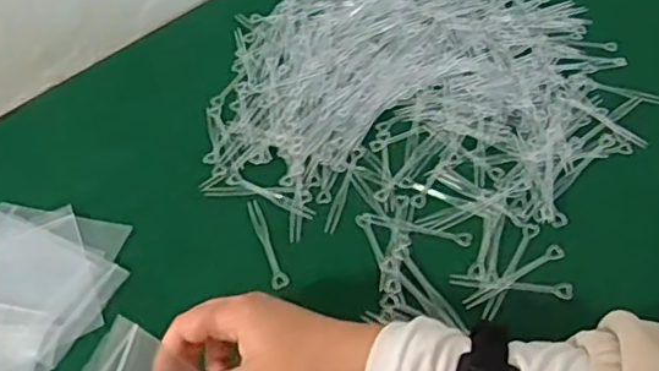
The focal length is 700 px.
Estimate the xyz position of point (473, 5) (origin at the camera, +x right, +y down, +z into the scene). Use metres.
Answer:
(0.144, -0.180, 0.682)

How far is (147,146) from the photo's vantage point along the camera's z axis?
25.47 inches

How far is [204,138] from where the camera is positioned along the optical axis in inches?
25.14

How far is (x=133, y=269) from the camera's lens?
56.5 cm

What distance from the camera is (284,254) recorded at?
1.809 ft

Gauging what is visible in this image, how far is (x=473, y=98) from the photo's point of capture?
1.977 feet

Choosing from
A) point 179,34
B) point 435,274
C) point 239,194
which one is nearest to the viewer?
point 435,274

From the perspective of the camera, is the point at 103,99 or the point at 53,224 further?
the point at 103,99

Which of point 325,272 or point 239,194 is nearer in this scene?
point 325,272

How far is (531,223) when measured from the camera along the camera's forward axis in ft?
1.721

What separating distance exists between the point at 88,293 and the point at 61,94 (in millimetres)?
241

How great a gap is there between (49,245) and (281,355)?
0.256 m

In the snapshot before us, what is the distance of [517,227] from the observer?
1.728ft

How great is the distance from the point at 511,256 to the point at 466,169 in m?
0.087

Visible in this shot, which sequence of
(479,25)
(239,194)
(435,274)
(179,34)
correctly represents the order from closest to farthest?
(435,274), (239,194), (479,25), (179,34)

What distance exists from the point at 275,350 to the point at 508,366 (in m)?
0.134

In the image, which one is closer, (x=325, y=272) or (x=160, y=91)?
(x=325, y=272)

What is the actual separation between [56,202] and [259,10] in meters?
0.269

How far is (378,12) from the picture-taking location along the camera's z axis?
0.688 meters

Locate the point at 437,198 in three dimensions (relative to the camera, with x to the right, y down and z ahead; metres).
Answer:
(0.086, 0.011, 0.556)

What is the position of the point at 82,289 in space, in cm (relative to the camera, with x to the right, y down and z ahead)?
(-17.8, 7.5, 56.0)

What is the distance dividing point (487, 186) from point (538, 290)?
99 mm

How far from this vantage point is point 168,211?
595mm
